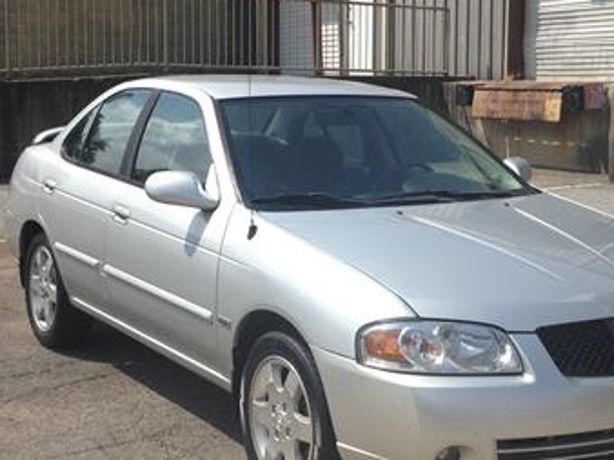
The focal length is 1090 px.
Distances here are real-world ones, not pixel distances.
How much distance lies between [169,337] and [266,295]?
0.94m

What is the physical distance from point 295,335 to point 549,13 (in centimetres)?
1241

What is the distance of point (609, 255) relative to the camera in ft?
13.4

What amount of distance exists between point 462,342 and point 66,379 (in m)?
2.76

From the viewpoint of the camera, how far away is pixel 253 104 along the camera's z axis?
201 inches

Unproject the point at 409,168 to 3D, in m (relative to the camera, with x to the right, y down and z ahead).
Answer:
(0.47, -0.28, 5.02)

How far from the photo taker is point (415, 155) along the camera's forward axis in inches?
202

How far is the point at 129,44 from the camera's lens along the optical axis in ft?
53.9

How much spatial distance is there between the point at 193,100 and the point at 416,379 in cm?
226

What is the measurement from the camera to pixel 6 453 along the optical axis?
15.2ft

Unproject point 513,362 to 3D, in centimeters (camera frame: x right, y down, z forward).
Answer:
(66, 43, 347)

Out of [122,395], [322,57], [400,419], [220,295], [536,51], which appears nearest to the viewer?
[400,419]

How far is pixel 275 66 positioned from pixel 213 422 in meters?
12.6

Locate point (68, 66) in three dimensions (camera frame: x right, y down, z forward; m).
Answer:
(-3.25, -2.24, 15.25)

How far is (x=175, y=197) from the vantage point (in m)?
4.53

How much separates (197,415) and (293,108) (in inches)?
58.1

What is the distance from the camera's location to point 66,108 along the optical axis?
571 inches

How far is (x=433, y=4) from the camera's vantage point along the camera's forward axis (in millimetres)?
17231

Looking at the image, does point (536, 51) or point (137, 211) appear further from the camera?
point (536, 51)

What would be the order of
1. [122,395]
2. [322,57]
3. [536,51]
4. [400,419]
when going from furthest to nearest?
[322,57], [536,51], [122,395], [400,419]

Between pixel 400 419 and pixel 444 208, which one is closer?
pixel 400 419

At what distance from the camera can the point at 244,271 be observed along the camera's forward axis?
4204 mm
